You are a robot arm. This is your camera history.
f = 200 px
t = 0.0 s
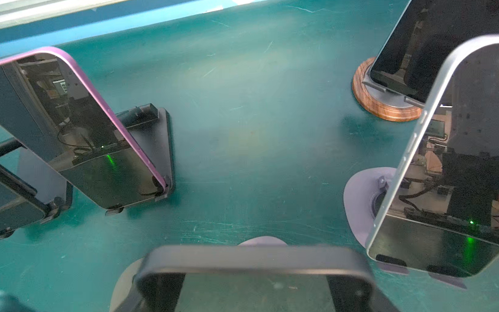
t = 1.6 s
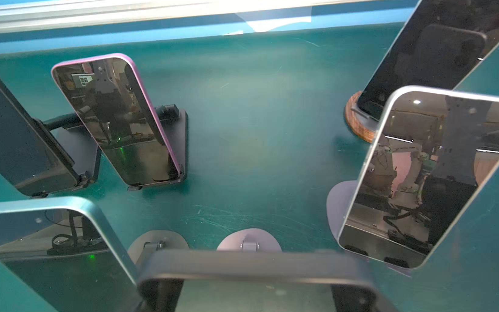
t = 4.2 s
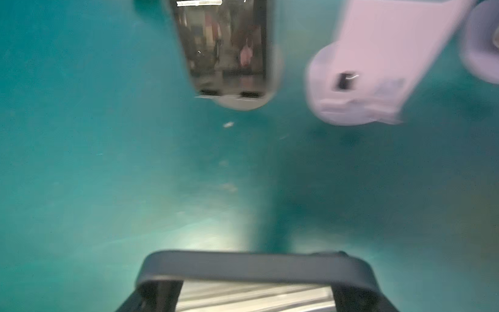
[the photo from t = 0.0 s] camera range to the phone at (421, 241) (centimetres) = 14.3
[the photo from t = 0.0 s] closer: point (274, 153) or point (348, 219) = point (348, 219)
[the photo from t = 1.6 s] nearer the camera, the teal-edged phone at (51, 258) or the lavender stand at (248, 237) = teal-edged phone
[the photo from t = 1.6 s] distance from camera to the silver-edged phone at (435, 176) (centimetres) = 14.7
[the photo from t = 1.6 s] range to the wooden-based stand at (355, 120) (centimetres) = 29.3
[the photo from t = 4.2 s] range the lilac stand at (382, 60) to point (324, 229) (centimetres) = 13.5
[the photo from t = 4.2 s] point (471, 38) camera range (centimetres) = 18.6
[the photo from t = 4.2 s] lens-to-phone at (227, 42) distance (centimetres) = 14.0
